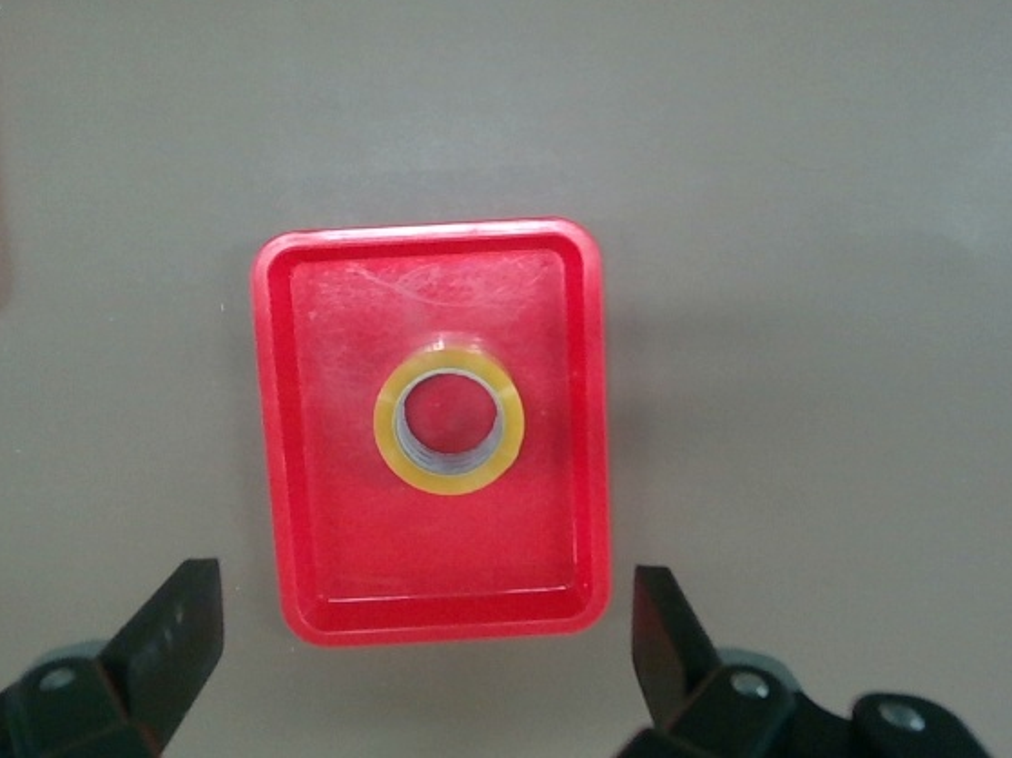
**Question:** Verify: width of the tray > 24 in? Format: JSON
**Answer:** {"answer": false}

